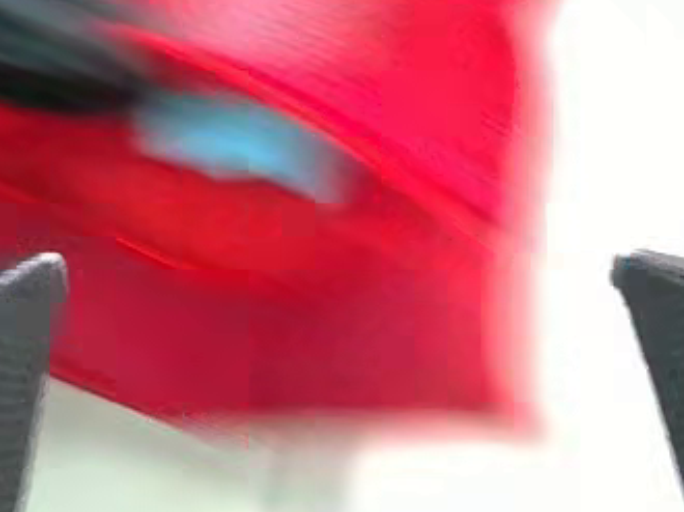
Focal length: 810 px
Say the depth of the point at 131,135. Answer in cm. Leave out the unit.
17.4
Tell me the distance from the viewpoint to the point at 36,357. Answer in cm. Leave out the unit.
8.8
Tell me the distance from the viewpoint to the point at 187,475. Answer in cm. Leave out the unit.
15.6
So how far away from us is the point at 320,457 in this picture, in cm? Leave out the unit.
16.0
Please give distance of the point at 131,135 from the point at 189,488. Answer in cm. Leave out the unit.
7.5
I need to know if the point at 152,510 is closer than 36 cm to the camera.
Yes
